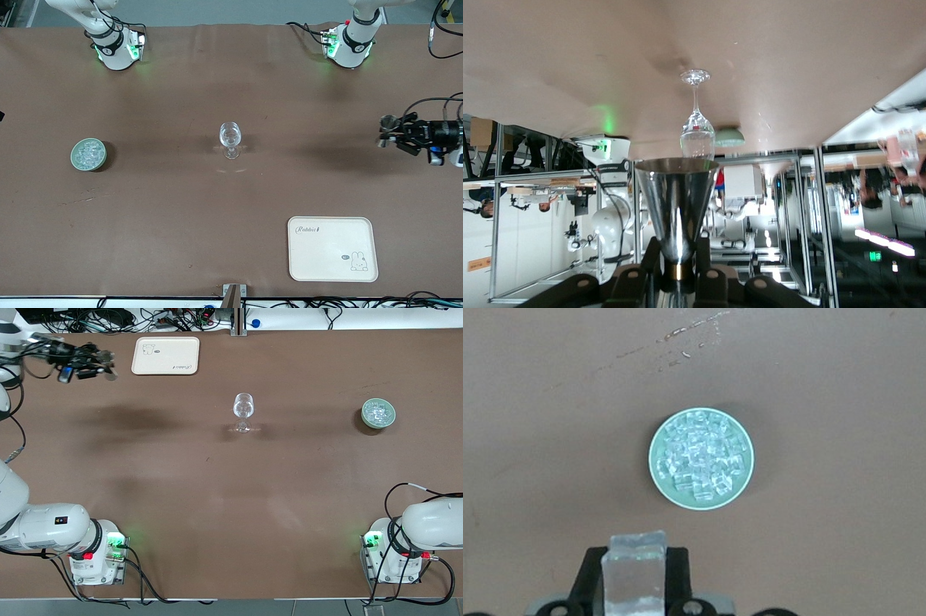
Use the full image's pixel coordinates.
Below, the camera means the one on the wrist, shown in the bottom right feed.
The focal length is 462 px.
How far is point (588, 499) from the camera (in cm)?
65.8
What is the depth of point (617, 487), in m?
0.65
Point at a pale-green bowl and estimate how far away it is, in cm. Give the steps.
Position in the image: (656, 465)
Edge pixels: (649, 459), (754, 459)
Span in pixels = 754 - 649 = 105 px
Actual span ≈ 13.5 cm
Distance from the camera = focal length × actual span / span in pixels = 462 × 13.5 / 105 = 59.4 cm
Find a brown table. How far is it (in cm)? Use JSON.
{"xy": [688, 333], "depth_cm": 62.4}
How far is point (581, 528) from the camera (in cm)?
66.3
